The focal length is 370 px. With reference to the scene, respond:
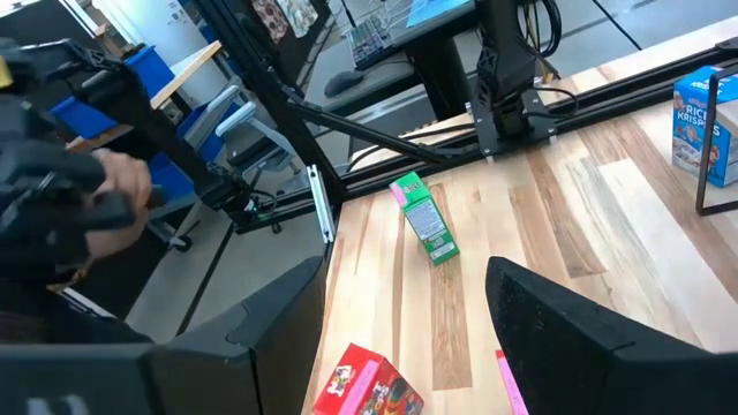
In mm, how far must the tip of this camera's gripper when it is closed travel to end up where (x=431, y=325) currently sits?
410

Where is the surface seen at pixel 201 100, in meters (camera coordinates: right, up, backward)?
(-1.605, 1.029, -3.470)

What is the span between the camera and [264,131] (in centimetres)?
214.0

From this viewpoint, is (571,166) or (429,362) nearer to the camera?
(429,362)

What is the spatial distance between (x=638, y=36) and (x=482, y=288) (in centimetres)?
254.6

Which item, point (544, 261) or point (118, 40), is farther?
point (118, 40)

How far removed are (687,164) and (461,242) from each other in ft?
1.008

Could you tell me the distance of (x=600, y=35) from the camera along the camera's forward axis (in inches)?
94.50

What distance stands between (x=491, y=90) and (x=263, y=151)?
1.896 meters

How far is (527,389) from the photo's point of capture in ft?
0.272

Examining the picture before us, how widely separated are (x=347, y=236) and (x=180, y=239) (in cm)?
271.8

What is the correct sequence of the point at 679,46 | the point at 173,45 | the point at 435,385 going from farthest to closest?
the point at 173,45
the point at 679,46
the point at 435,385

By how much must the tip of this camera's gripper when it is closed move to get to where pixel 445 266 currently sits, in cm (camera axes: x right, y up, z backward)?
(9.8, -6.5, -44.1)

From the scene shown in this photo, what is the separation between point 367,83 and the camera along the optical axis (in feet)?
3.638

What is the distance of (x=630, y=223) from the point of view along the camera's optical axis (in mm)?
467

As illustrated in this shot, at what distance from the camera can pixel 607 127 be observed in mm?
607

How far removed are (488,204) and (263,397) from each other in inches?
22.81

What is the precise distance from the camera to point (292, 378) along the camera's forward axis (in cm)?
7.6

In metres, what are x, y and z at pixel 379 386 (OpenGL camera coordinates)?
(0.007, -0.165, -0.348)

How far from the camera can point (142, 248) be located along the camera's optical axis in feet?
9.357

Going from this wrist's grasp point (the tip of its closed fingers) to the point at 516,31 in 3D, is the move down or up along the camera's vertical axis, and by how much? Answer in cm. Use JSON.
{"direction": "up", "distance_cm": 28.0}

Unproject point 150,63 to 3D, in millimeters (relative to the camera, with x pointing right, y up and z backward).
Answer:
(-1437, 950, -2386)

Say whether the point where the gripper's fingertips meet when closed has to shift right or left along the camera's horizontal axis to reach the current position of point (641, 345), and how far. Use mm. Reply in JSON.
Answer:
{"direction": "right", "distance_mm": 32}

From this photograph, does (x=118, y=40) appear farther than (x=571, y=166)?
Yes

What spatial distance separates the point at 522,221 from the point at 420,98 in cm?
211.8

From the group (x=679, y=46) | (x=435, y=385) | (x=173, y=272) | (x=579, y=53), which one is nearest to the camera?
(x=435, y=385)

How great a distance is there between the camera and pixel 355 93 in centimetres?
109.4
